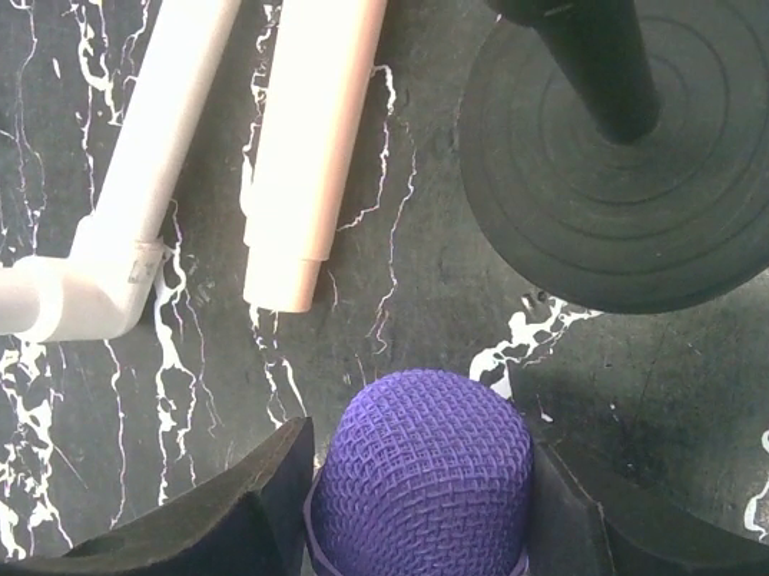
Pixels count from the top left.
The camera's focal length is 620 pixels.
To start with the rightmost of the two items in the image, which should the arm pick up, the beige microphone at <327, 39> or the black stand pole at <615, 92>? The black stand pole
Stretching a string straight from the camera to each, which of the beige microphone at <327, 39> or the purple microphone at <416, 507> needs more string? The beige microphone
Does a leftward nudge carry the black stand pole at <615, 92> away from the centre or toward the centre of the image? Toward the centre
